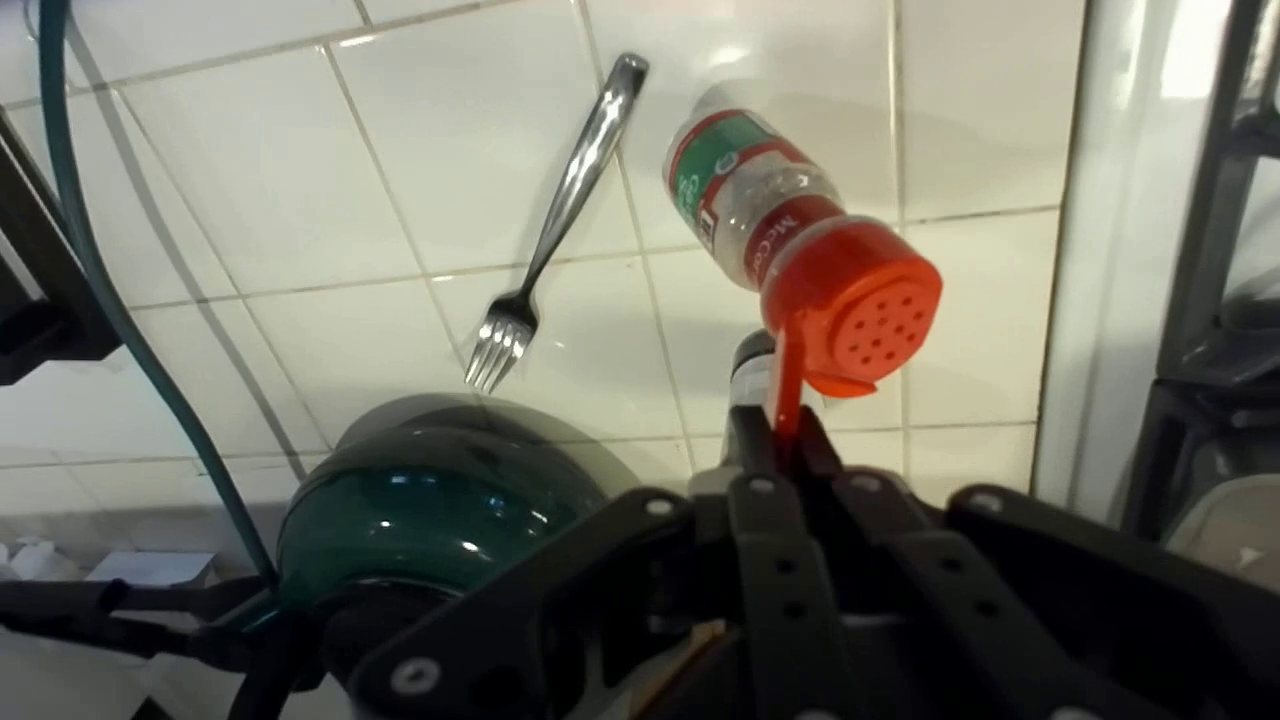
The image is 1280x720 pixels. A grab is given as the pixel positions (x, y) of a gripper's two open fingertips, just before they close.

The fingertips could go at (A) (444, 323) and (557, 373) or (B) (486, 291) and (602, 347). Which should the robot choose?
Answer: A

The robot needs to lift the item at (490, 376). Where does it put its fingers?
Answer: [[461, 321], [541, 365]]

